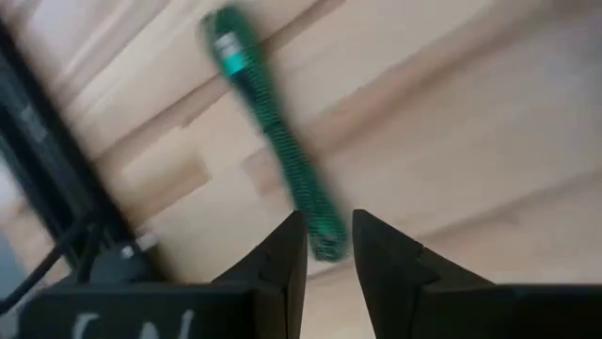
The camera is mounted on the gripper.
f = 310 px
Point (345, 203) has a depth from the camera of 19.4 cm.
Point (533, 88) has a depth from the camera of 14.8 cm.
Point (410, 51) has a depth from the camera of 16.1 cm.
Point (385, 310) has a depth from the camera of 7.6 cm.
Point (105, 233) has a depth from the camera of 25.2 cm.
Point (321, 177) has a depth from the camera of 19.4 cm.
